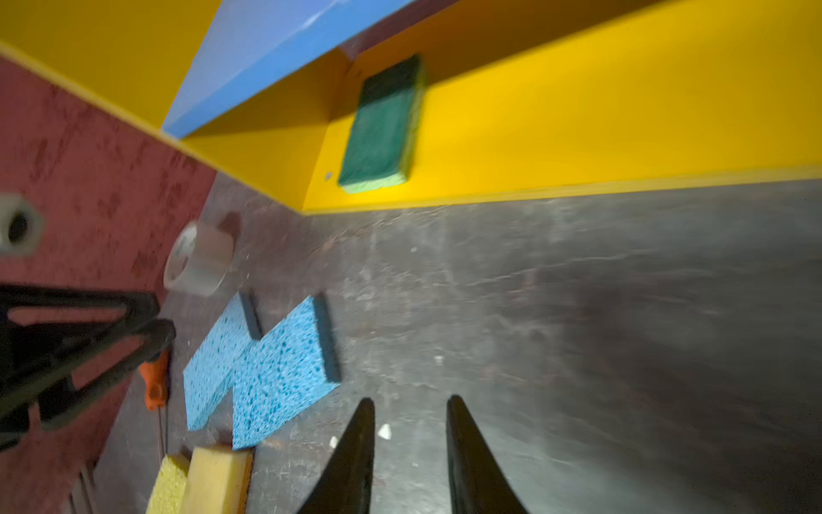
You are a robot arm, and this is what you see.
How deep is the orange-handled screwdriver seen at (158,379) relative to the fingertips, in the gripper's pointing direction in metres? Around 0.210 metres
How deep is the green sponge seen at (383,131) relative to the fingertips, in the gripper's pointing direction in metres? Around 0.205 metres
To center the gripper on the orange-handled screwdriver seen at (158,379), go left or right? Left
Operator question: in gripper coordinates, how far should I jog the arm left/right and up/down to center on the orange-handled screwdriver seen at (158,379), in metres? 0.323 metres to the left; 0.227 metres down
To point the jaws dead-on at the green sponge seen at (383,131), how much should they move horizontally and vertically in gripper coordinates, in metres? 0.015 metres to the left; 0.061 metres up
